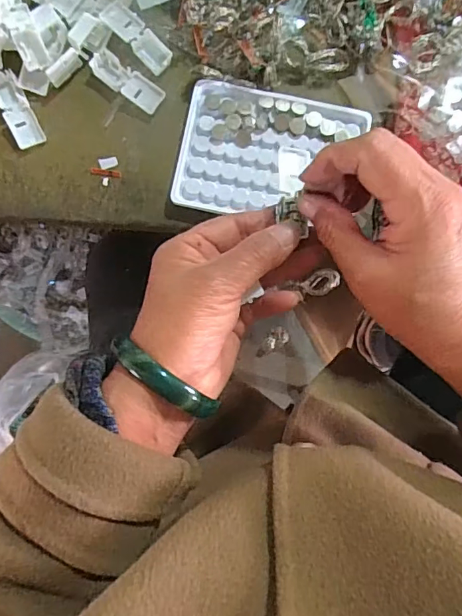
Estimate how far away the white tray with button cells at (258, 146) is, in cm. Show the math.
Opposite edges: (192, 92), (370, 130)
Real size ≈ 13.0 cm
Size in pixels = √((370 - 192)² + (130 - 92)²) = 182 px
Focal length ≈ 480 px
Depth = focal length · real size / size in pixels = 480 · 13.0 / 182 = 34.3 cm
